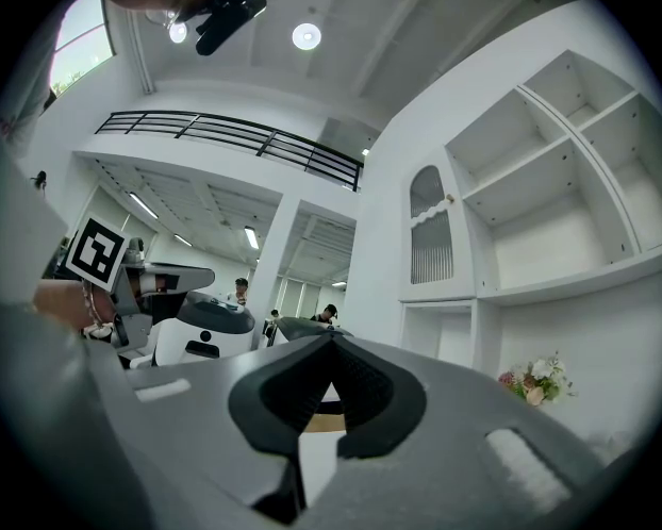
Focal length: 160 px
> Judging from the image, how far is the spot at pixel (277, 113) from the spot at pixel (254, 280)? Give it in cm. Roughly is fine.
319 cm
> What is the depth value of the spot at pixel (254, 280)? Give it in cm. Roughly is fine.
146 cm
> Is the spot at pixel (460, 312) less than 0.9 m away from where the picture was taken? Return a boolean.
true
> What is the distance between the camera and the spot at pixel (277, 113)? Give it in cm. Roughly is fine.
230 cm
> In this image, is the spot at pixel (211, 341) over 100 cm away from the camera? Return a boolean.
false
